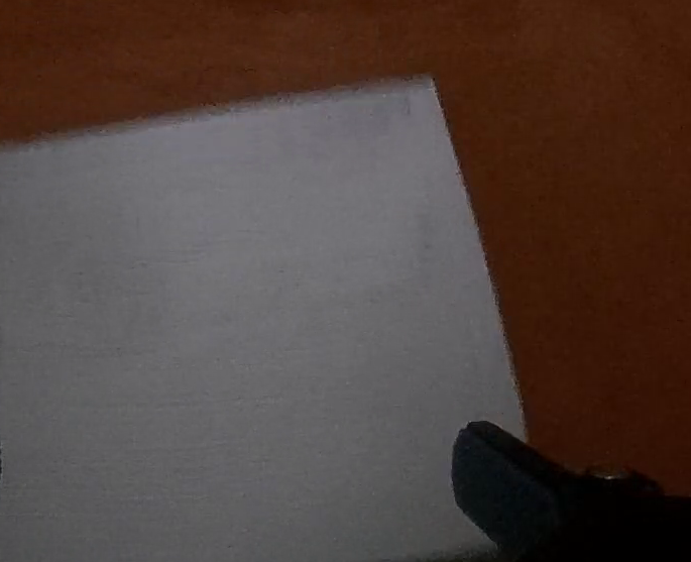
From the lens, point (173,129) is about 44.1 centimetres away.
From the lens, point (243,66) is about 50.9 centimetres away.
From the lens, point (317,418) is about 34.0 centimetres away.
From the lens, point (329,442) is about 33.3 centimetres away.
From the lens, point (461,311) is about 36.1 centimetres away.
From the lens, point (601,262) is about 40.3 centimetres away.
